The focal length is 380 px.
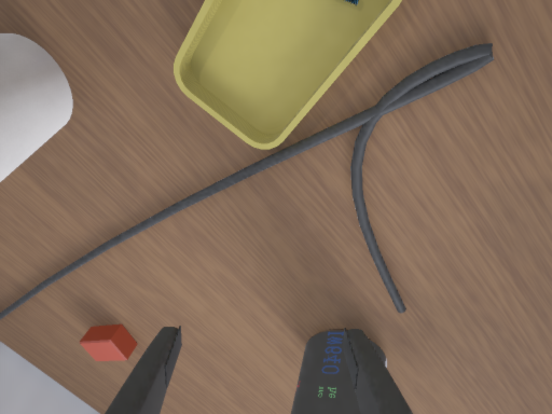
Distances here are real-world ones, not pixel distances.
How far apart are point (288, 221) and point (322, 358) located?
0.107 meters

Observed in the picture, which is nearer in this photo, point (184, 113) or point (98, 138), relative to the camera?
point (184, 113)

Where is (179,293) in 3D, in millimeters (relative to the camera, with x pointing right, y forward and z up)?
(-83, 329, -74)

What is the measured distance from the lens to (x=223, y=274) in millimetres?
301

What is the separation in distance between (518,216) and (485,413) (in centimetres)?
19.8

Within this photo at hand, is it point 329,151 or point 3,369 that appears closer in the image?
point 329,151

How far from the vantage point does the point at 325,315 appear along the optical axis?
299mm

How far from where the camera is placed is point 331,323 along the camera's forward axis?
0.303 meters

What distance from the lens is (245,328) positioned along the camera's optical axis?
333 millimetres

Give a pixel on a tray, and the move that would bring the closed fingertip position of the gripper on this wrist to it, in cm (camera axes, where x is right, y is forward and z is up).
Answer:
(271,59), offset (0.3, 4.2, 12.8)

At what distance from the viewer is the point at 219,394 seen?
408mm

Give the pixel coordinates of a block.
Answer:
(109, 343)

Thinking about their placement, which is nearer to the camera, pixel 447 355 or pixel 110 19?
pixel 110 19

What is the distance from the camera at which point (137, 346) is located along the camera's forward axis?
15.55 inches

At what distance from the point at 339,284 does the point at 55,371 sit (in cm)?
40.6

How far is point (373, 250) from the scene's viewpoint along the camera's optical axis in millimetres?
244

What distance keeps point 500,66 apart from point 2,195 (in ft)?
1.181

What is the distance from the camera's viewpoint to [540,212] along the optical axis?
21.0 cm

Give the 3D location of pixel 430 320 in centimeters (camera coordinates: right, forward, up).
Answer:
(11.1, 27.5, -8.1)
